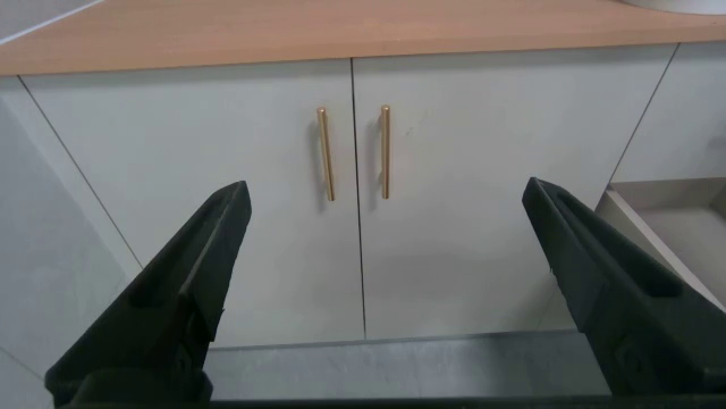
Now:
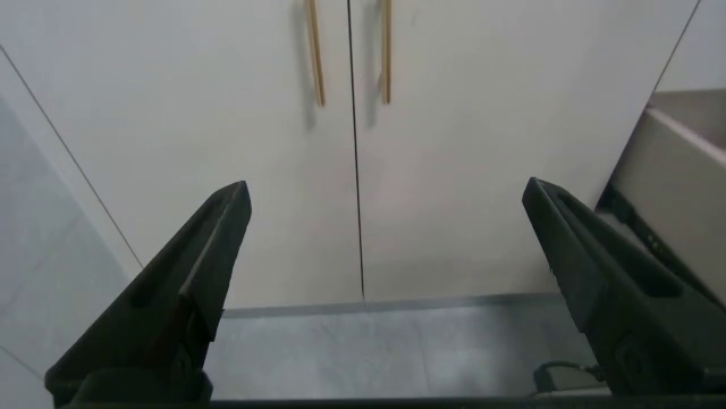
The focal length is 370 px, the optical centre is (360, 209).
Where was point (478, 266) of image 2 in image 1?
[466, 309]
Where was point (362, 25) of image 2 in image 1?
[365, 140]
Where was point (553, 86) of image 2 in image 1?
[525, 179]
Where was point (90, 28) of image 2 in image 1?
[144, 146]
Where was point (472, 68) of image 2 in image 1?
[456, 168]
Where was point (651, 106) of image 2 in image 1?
[610, 187]
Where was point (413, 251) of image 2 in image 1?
[409, 299]
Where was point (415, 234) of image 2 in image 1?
[411, 286]
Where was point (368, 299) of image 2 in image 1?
[369, 337]
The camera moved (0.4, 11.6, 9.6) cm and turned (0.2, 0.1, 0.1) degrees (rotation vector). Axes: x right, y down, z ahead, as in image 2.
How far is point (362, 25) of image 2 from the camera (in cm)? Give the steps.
Same point in image 1: (365, 140)
Lens distortion: small
Without the rotation = (365, 140) rotated by (-0.2, -0.1, -0.1) degrees = (364, 141)
Parallax in y = 141 - 25 = 116 px
Pixels from centre = 141 - 209 = -68 px
Depth = (focal length · move down - pixels from centre · move ahead) / parallax = (370 · 11.6 - (-68) · 9.6) / 116 = (4292 - (-652.8)) / 116 = 4944.8 / 116 = 42.6 cm
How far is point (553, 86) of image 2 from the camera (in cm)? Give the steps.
Same point in image 1: (525, 179)
Lens distortion: small
Without the rotation = (525, 179) rotated by (-0.2, -0.1, -0.1) degrees = (524, 180)
Parallax in y = 180 - 86 = 94 px
Pixels from centre = 180 - 209 = -29 px
Depth = (focal length · move down - pixels from centre · move ahead) / parallax = (370 · 11.6 - (-29) · 9.6) / 94 = (4292 - (-278.4)) / 94 = 4570.4 / 94 = 48.6 cm
